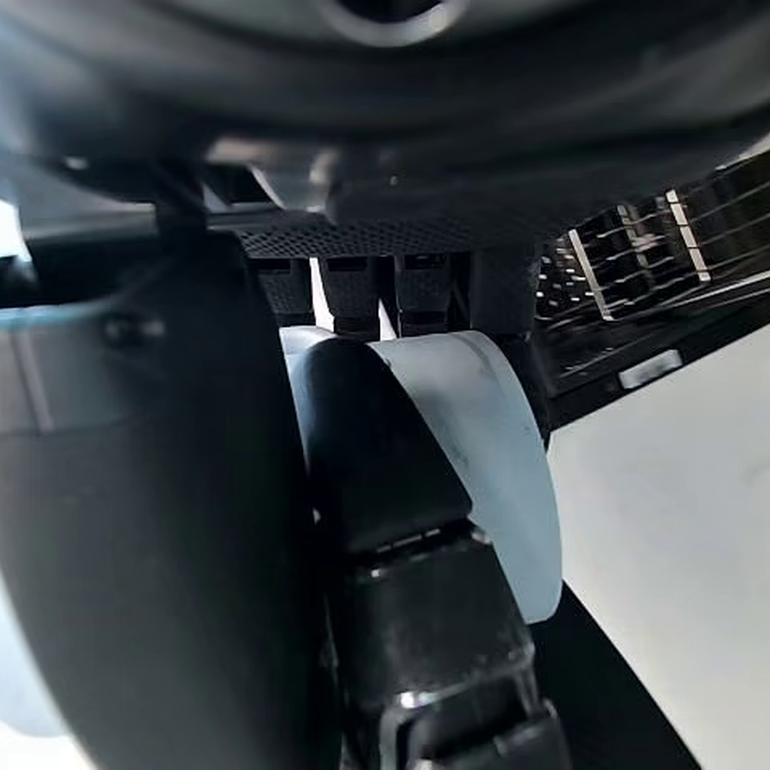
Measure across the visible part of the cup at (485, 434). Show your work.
Physical span ≈ 5.5 cm
Opposite edges: (430, 335), (560, 567)
Span in pixels = sqrt((560 - 430)^2 + (567 - 335)^2) = 266 px
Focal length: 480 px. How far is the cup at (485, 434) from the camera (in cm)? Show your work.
Depth = focal length * physical span / span in pixels = 480 * 5.5 / 266 = 9.9 cm
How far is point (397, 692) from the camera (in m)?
0.06
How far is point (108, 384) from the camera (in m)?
0.04
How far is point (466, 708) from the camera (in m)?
0.06
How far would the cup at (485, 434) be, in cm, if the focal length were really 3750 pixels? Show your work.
Depth = focal length * physical span / span in pixels = 3750 * 5.5 / 266 = 77.5 cm
